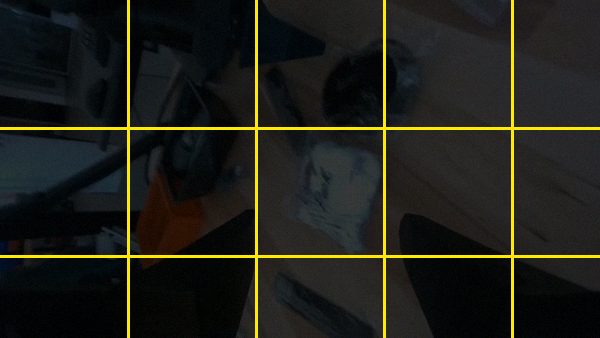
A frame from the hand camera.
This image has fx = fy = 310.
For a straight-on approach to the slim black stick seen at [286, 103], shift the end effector 3 centimetres to the left and 1 centimetre up.
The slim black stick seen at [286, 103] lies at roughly 34 centimetres from the camera.
